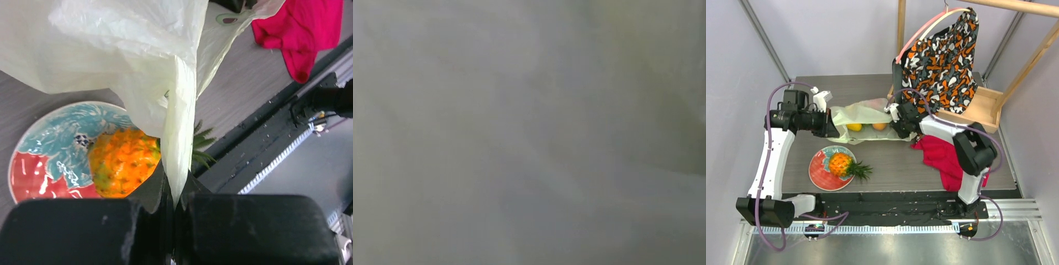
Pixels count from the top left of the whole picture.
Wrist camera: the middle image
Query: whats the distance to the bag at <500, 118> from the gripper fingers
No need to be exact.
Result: 4 centimeters
